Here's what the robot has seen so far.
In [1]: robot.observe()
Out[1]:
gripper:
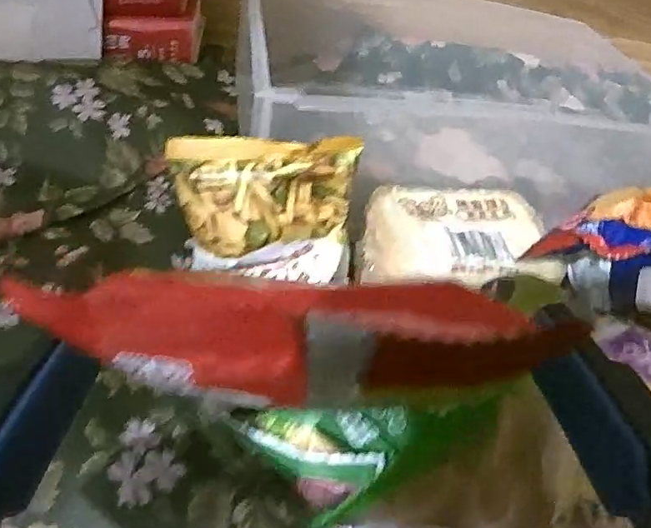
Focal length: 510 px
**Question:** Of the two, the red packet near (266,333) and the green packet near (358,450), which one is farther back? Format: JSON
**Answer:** {"value": "green packet"}

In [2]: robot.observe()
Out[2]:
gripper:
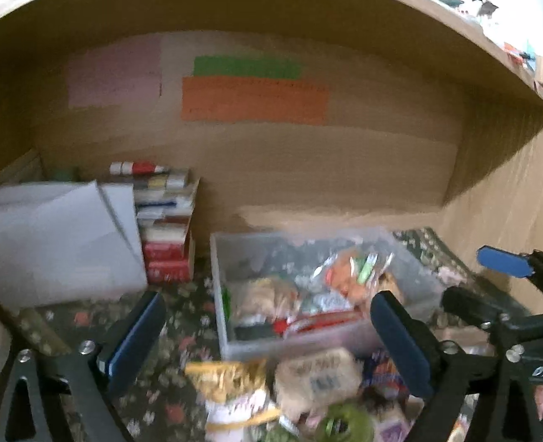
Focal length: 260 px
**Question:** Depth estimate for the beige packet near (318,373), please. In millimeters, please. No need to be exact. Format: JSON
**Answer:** {"value_mm": 198}

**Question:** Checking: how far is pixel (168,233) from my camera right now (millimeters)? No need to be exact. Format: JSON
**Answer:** {"value_mm": 287}

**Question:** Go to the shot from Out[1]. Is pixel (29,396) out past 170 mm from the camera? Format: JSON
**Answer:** {"value": false}

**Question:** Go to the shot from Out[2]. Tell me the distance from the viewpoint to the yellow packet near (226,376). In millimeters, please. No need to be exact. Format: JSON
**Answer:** {"value_mm": 171}

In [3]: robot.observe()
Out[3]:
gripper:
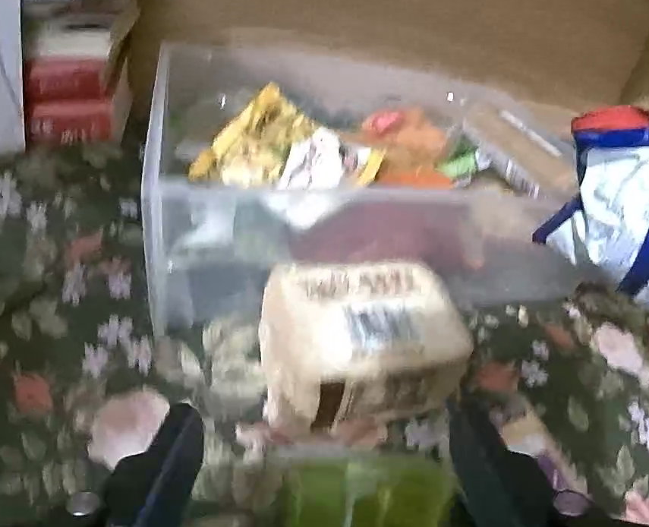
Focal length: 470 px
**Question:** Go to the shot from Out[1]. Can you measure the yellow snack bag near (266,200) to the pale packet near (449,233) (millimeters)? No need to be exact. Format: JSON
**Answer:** {"value_mm": 70}

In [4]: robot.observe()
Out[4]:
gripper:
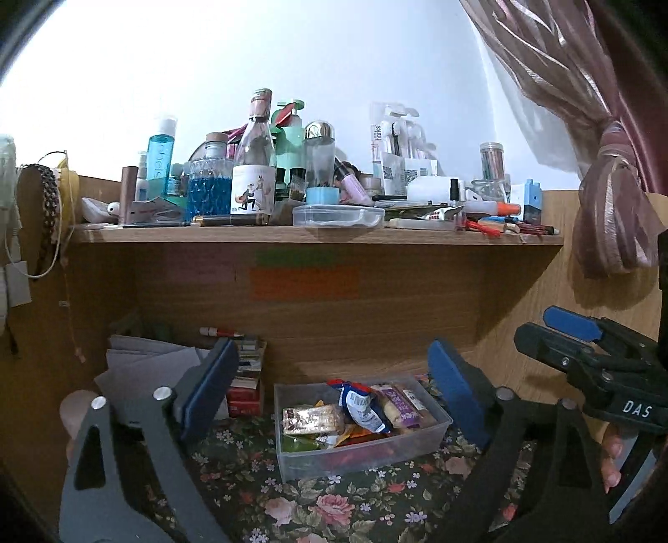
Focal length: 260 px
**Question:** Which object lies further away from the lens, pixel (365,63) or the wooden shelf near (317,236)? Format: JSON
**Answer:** {"value": "pixel (365,63)"}

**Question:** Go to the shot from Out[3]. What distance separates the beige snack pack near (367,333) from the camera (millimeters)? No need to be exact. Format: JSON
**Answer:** {"value_mm": 167}

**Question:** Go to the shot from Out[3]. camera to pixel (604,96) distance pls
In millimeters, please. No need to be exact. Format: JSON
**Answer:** {"value_mm": 442}

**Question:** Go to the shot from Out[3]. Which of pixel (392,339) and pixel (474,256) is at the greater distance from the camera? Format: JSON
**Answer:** {"value": "pixel (474,256)"}

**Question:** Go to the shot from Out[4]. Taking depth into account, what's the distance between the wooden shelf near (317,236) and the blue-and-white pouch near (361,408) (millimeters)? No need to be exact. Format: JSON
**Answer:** {"value_mm": 231}

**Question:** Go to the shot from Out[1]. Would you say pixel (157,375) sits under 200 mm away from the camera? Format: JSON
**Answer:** {"value": true}

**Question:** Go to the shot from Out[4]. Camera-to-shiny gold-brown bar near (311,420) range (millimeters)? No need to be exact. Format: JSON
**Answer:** {"value_mm": 290}

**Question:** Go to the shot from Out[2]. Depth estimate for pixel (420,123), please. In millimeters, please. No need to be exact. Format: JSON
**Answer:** {"value_mm": 379}

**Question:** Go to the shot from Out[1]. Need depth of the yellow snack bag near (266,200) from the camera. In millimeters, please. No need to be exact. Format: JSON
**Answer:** {"value_mm": 170}

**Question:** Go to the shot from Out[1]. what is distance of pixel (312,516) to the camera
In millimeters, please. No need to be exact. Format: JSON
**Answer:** {"value_mm": 133}

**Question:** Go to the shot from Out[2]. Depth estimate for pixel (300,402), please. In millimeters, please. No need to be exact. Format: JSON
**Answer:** {"value_mm": 172}

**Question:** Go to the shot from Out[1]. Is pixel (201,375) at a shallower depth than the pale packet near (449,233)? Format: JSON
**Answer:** {"value": true}

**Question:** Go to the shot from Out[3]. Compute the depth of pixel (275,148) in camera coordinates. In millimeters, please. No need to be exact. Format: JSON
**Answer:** {"value_mm": 217}

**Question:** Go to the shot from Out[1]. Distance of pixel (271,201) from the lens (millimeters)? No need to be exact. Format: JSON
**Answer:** {"value_mm": 171}

